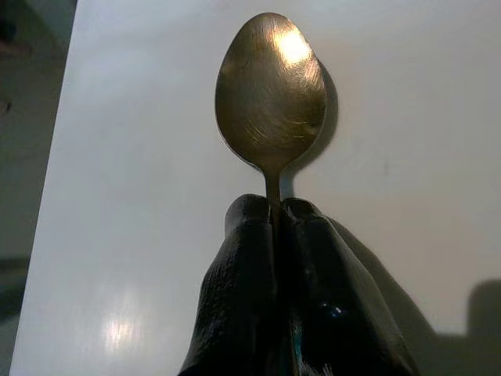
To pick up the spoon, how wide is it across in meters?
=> 0.046
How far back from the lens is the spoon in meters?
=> 0.118
